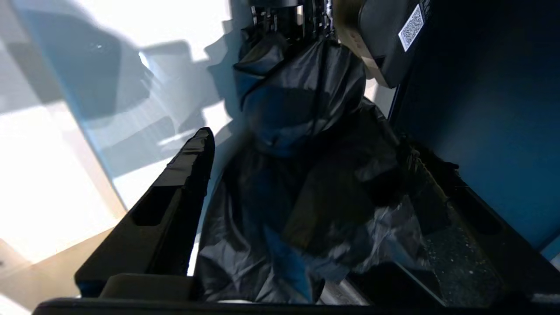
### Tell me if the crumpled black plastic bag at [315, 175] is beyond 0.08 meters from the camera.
Yes

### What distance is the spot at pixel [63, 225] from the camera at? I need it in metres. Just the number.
0.30

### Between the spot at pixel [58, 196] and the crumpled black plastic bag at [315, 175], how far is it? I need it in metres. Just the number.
0.27

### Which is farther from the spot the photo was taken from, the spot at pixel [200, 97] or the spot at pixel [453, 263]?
spot at pixel [200, 97]

